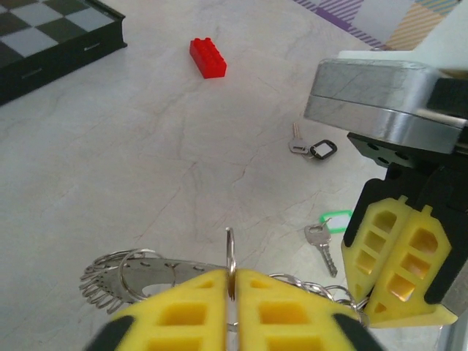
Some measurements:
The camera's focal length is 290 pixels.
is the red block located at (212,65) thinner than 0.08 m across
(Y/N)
Y.
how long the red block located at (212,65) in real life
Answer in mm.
About 66 mm.
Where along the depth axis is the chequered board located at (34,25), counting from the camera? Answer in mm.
About 322 mm.
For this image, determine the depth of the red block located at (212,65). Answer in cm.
About 38.6 cm.
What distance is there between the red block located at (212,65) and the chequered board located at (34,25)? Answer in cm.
About 20.9 cm.
